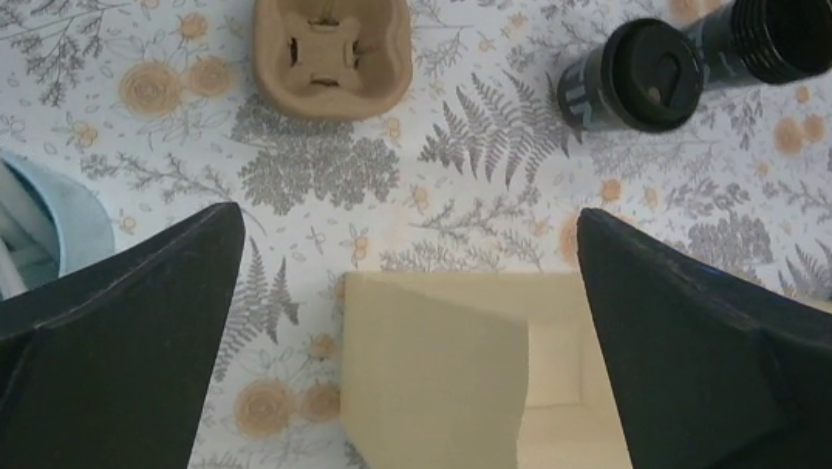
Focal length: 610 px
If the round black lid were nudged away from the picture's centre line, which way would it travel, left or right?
right
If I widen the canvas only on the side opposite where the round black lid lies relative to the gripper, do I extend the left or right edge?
left
